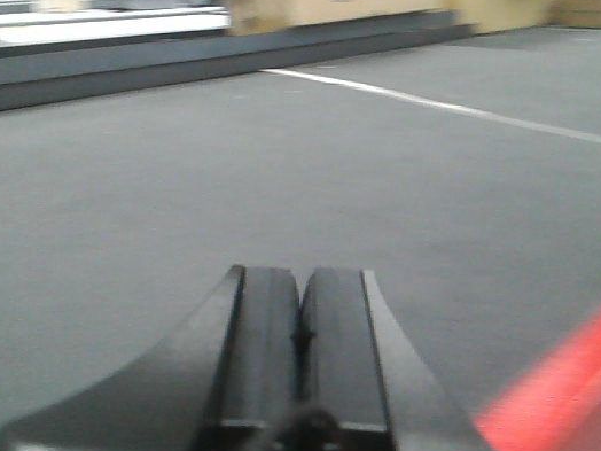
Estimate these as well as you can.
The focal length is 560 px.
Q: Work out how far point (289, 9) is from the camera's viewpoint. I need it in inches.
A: 49.9 inches
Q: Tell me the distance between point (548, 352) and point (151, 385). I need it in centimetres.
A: 32.0 centimetres
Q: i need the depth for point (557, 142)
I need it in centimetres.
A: 71.6 centimetres
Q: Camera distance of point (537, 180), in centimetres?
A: 60.6 centimetres
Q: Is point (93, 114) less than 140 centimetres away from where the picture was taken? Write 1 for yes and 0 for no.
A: 1
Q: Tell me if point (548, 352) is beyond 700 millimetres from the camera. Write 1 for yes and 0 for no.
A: 0
